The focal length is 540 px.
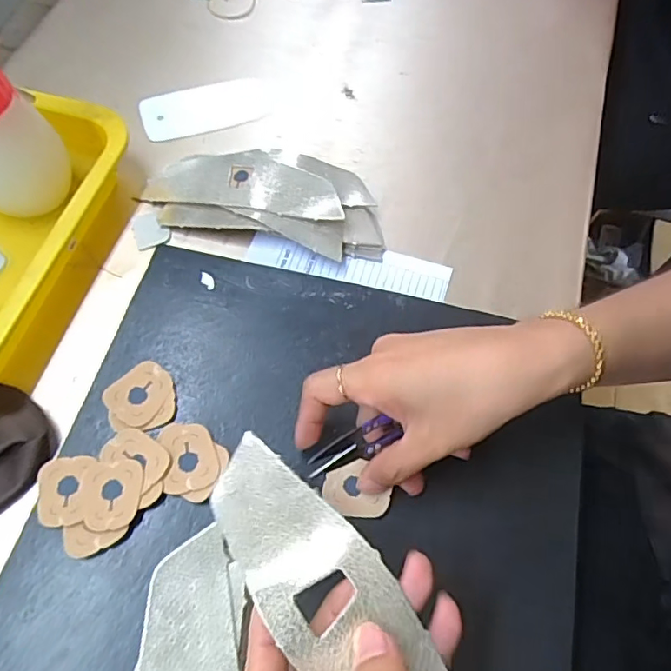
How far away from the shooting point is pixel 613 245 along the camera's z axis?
1.088 m

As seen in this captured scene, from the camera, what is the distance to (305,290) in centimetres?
37.4

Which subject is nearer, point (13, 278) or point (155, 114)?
point (13, 278)

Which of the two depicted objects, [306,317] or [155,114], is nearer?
[306,317]

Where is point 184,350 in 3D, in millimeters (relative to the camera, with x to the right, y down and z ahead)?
(-98, 10, 351)

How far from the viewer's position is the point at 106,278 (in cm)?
39.5

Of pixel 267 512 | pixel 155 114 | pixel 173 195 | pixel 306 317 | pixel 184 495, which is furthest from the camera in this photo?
pixel 155 114

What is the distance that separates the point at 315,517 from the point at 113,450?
14.7cm

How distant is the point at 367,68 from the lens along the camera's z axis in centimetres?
49.9

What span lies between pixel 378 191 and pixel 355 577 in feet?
1.010

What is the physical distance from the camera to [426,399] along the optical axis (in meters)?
0.269

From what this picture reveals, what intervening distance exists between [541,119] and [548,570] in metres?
0.388

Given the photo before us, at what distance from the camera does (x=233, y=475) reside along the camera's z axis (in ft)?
0.832

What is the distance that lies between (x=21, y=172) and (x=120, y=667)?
0.322m

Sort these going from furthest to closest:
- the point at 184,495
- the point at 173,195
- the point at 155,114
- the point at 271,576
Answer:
the point at 155,114
the point at 173,195
the point at 184,495
the point at 271,576

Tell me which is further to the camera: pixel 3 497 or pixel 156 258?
pixel 156 258

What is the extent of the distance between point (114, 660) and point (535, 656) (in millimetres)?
219

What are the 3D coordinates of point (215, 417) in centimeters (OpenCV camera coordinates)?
(-7.3, 5.0, 33.3)

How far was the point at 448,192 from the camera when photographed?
44.5cm

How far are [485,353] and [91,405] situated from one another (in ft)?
0.769

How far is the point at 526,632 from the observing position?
0.958 ft

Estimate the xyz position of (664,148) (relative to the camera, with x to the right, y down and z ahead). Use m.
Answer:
(0.380, -0.216, 0.626)

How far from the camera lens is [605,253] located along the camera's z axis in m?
1.057
